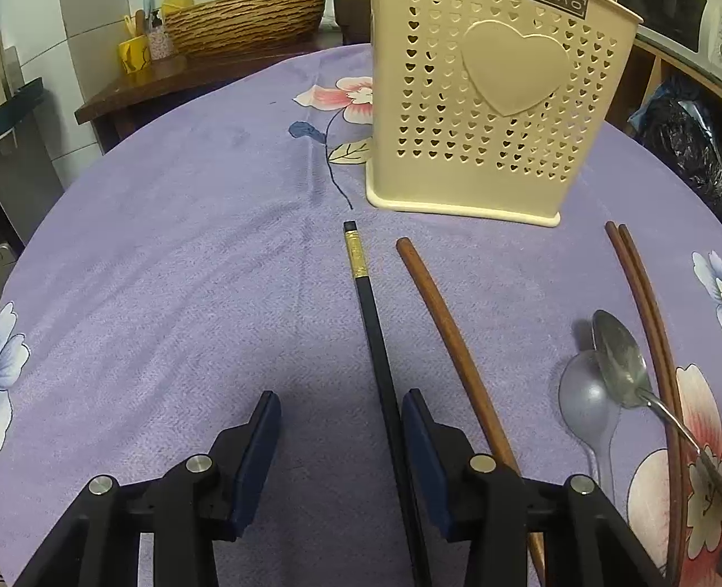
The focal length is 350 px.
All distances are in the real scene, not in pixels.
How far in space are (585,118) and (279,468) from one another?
0.732 feet

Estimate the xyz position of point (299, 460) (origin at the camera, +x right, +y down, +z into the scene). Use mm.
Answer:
(-21, 58, 110)

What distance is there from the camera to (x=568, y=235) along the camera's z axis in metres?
0.199

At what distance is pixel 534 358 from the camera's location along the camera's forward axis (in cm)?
14.1

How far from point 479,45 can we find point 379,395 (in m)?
0.158

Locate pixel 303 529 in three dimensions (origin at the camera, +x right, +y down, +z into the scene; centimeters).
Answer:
(-1.8, 7.8, 9.4)

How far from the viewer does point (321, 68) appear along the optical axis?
38.3 centimetres

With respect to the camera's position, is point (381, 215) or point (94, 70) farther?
point (94, 70)

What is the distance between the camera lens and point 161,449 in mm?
106

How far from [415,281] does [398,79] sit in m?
0.098

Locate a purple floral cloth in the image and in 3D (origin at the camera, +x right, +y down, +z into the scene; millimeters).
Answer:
(171, 271), at (-99, -12, 163)

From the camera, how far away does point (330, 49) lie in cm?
39.7

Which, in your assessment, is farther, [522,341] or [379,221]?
[379,221]

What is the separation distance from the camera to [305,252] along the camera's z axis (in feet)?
0.569

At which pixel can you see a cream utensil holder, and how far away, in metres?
(486, 102), 0.144 metres

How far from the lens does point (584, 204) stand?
22.7 centimetres

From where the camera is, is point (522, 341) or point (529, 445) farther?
point (522, 341)

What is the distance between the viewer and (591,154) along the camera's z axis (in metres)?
0.295
